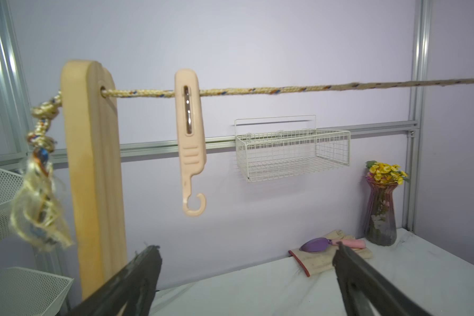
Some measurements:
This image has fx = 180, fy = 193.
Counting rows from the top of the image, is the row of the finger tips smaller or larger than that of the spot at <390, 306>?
smaller
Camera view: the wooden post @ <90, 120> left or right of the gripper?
left
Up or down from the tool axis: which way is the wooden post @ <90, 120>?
up
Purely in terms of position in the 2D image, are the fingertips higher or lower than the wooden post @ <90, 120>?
lower
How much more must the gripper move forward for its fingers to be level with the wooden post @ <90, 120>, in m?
0.030
